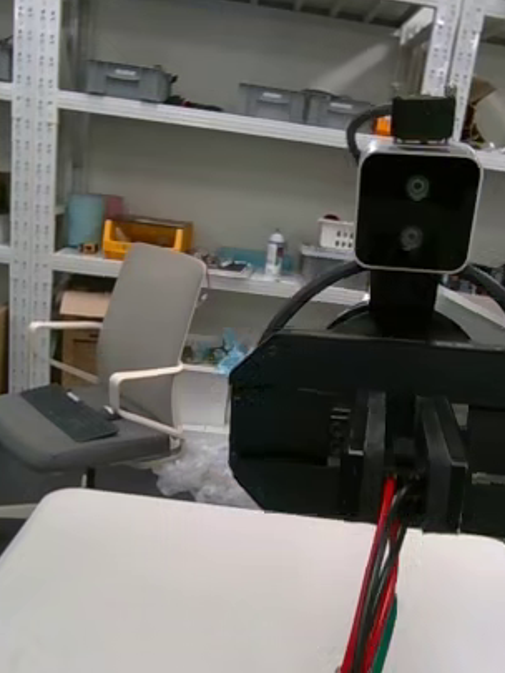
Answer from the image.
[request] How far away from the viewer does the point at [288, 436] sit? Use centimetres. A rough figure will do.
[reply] 22 cm, roughly.
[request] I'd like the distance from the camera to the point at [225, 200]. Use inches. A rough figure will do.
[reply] Roughly 120 in from the viewpoint.
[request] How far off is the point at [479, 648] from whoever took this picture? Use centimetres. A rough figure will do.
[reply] Maybe 73 cm.
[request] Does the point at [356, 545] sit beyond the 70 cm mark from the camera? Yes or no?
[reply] Yes
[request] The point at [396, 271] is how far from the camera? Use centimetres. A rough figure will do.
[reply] Roughly 25 cm from the viewpoint.
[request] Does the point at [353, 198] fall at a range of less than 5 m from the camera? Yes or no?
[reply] Yes
